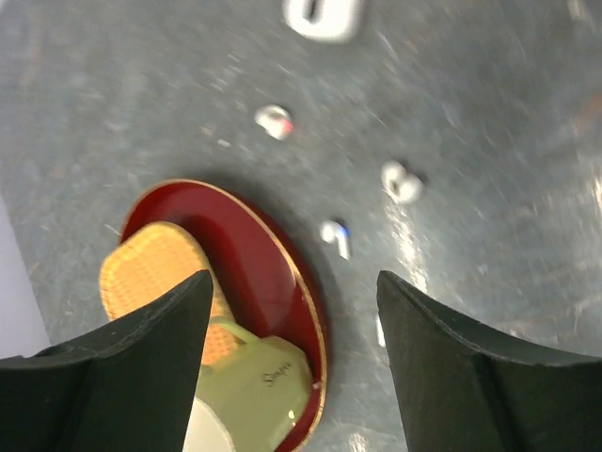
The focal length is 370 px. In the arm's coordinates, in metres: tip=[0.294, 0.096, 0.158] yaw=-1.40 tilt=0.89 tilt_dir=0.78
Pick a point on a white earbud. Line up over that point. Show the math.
White earbud: pixel (333, 231)
Spot straight below the gripper: (408, 227)
Offset right in the image ≈ -0.055 m
Offset up in the image ≈ -0.007 m
Image right, in the arm's axes = (cos(yaw), sin(yaw)) = (cos(-1.40), sin(-1.40)) = (0.170, -0.985)
Image up, in the arm's axes = (-sin(yaw), cos(yaw)) = (0.985, 0.170)
Move = offset right · image right + offset up · image up = -0.055 · (0.170, -0.985) + (-0.007) · (0.985, 0.170) = (-0.016, 0.053) m
Target = tip + move = (0.294, 0.096) + (-0.016, 0.053) = (0.278, 0.149) m
Distance to move = √((-0.016)² + 0.053²) = 0.055 m
Lined up to begin with (within 0.02 m)? 0.055 ≥ 0.02, so no
